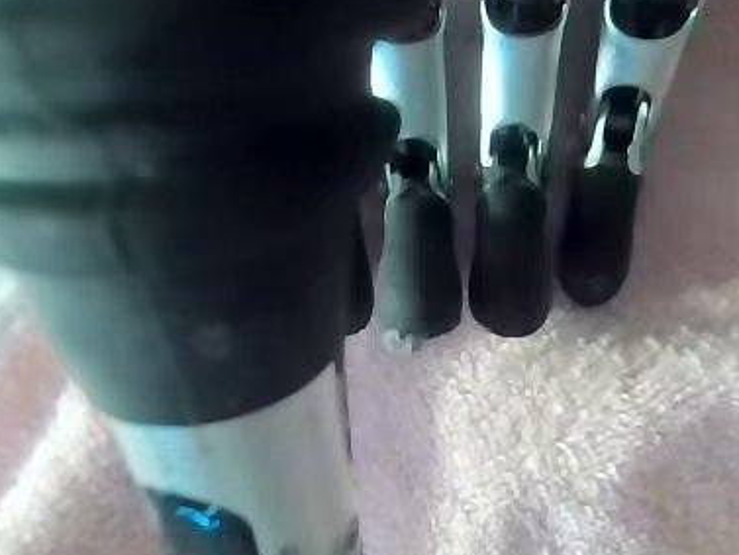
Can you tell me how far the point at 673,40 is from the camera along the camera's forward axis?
4.53 inches

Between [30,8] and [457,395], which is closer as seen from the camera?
[30,8]

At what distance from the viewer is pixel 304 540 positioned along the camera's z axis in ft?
0.238

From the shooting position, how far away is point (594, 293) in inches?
5.08

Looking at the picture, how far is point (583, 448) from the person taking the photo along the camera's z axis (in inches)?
4.55

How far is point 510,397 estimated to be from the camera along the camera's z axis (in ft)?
0.417

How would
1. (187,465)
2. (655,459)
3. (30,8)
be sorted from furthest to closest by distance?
(655,459) > (187,465) > (30,8)

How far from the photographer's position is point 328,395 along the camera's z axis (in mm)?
68

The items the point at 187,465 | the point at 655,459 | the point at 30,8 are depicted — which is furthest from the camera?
the point at 655,459

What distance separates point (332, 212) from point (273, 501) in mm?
35

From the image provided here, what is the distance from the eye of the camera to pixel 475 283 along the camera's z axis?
0.410 feet

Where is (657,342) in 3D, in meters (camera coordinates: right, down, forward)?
(0.064, 0.014, 0.128)

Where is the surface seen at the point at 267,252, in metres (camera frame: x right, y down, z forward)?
(-0.009, -0.002, 0.054)

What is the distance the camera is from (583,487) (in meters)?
0.109

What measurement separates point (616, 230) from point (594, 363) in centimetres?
3.0

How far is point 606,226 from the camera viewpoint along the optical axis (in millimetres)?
125

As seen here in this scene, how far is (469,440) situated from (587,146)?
71mm

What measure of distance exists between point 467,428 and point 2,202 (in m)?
0.097

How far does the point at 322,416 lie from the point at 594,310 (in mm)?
87

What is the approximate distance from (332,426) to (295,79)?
40 millimetres

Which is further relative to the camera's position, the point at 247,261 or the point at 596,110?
the point at 596,110

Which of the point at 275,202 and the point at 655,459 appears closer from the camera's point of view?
the point at 275,202

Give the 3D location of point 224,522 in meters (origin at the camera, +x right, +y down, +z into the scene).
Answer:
(-0.017, 0.028, 0.069)
